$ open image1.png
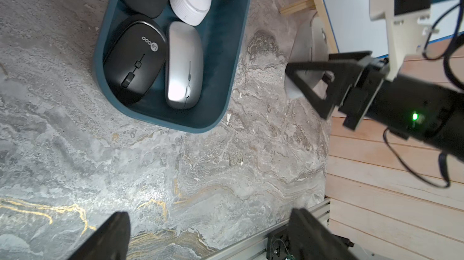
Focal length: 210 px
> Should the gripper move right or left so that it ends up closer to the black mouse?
left
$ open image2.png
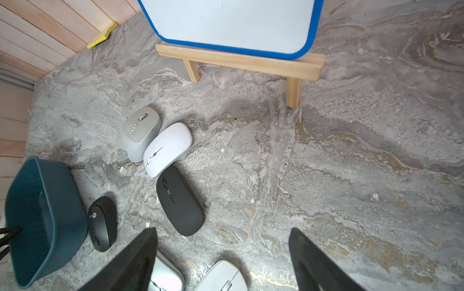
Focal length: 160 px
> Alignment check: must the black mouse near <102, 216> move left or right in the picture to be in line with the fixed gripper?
right
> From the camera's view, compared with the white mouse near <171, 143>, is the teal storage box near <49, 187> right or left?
left
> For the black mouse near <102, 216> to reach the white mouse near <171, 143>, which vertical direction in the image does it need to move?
up
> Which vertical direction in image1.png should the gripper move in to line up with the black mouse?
up
